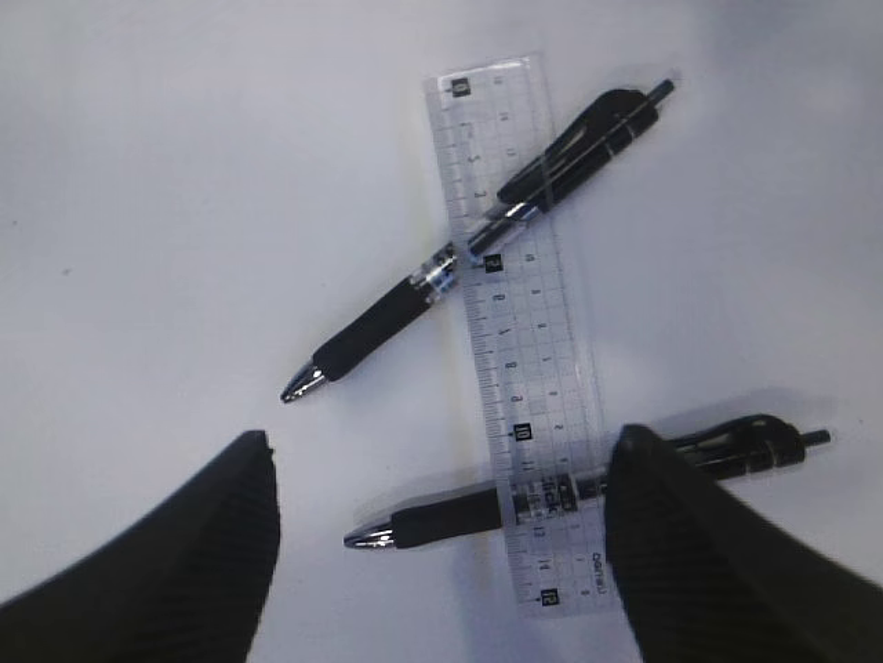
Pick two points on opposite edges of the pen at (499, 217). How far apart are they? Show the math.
True size ≈ 13.9 cm
Opposite edges: (283, 401), (645, 94)
Size in pixels = √((645 − 283)² + (401 − 94)²) = 475 px
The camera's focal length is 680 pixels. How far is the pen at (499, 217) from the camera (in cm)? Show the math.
Distance from the camera = focal length × true size ÷ size in pixels = 680 × 13.9 ÷ 475 = 19.9 cm
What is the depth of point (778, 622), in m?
0.07
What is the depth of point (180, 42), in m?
0.21
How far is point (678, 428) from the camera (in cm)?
20.8
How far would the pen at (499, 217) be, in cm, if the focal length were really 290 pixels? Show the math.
Distance from the camera = focal length × true size ÷ size in pixels = 290 × 13.9 ÷ 475 = 8.5 cm
